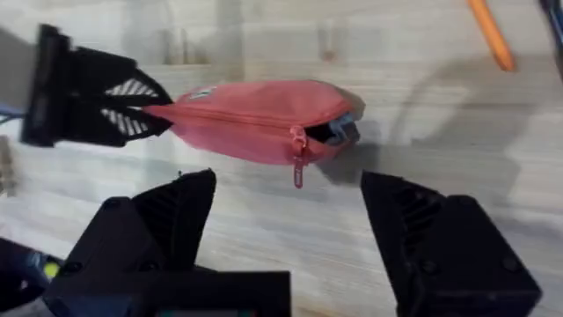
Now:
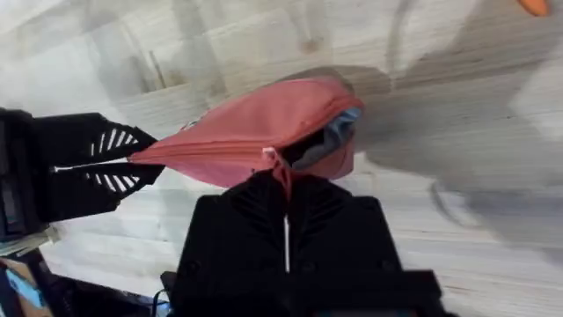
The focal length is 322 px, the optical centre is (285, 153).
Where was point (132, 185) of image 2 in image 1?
[139, 132]
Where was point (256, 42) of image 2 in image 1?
[283, 43]
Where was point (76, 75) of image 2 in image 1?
[100, 35]
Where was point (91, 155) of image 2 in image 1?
[114, 95]
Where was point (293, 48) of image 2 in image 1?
[314, 55]
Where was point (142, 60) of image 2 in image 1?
[171, 35]
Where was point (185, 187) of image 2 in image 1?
[171, 159]
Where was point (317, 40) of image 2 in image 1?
[335, 52]
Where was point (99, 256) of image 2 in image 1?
[54, 220]
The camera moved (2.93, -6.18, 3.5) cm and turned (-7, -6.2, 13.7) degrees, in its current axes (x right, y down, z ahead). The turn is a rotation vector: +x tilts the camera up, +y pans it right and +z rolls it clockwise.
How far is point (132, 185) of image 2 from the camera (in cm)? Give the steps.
Same point in image 1: (139, 132)
Lens distortion: small
Without the rotation = (139, 132) rotated by (7, 6.2, -13.7) degrees = (172, 124)
Shift in y = 124 - 185 = -61 px
Pixels from centre = 124 - 153 = -29 px
Depth = (focal length · move down - pixels from centre · move ahead) / shift = (322 · (-6.18) - (-29) · 3.5) / (-61) = (-1989.96 - (-101.5)) / (-61) = -1888.46 / (-61) = 31.0 cm
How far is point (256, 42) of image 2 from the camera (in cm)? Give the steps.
Same point in image 1: (283, 43)
Lens distortion: small
Without the rotation = (283, 43) rotated by (7, 6.2, -13.7) degrees = (286, -3)
Shift in y = -3 - 42 = -45 px
Pixels from centre = -3 - 153 = -156 px
Depth = (focal length · move down - pixels from centre · move ahead) / shift = (322 · (-6.18) - (-156) · 3.5) / (-45) = (-1989.96 - (-546)) / (-45) = -1443.96 / (-45) = 32.1 cm
